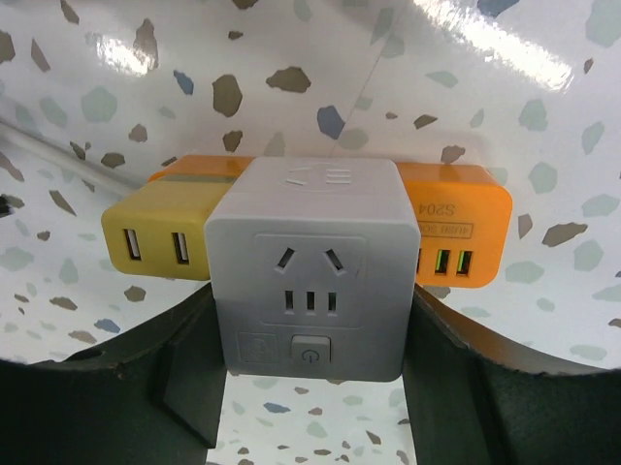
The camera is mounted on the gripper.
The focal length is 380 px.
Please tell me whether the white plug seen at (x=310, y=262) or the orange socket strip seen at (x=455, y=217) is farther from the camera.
the orange socket strip
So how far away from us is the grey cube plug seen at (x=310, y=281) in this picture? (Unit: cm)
10.8 cm
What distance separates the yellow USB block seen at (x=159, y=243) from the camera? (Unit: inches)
5.0 in
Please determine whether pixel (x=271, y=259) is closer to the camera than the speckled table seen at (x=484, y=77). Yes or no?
yes
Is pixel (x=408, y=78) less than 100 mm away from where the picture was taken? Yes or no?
no
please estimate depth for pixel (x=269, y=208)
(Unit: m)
0.105 m
